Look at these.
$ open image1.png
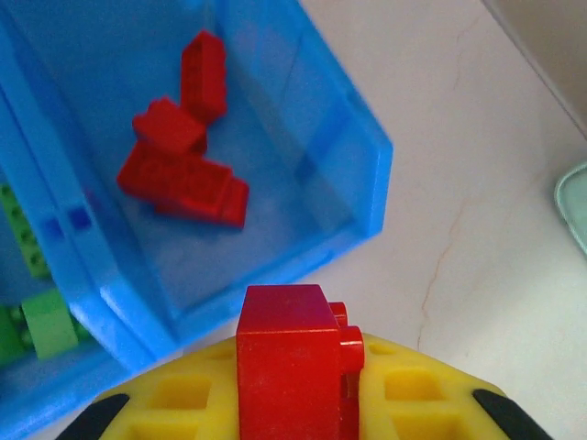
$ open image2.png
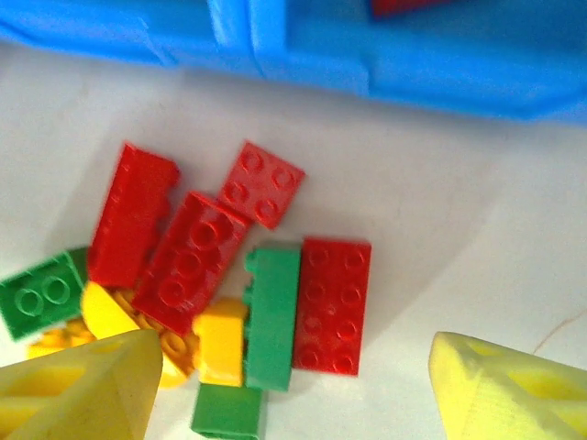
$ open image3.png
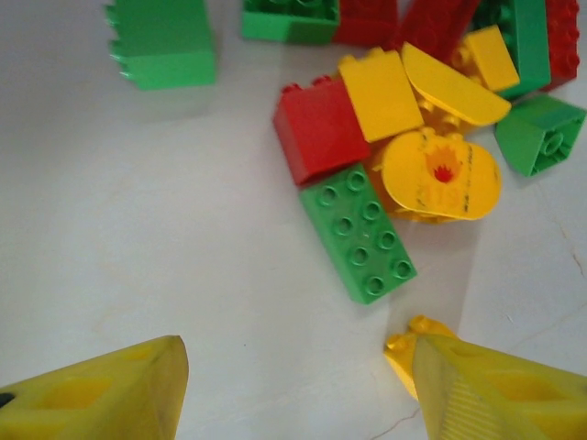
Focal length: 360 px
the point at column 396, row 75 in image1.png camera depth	34.5cm
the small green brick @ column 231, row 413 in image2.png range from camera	16.7cm
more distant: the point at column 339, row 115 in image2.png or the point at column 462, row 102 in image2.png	The point at column 339, row 115 in image2.png
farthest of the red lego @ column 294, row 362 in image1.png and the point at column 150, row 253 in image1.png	The point at column 150, row 253 in image1.png
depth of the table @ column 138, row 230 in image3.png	17.3cm
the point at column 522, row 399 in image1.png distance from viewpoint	28.2cm
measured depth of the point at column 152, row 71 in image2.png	18.6cm
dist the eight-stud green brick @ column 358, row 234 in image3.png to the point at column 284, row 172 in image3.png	5.1cm
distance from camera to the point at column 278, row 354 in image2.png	15.8cm
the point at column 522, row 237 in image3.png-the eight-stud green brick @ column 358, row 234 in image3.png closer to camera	The eight-stud green brick @ column 358, row 234 in image3.png
